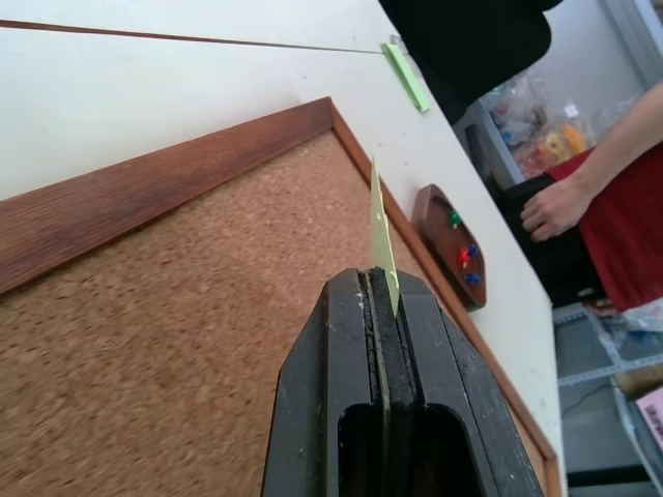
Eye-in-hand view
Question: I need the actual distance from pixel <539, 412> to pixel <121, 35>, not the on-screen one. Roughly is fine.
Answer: 40 centimeters.

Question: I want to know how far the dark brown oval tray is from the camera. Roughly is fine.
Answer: 32 centimeters.

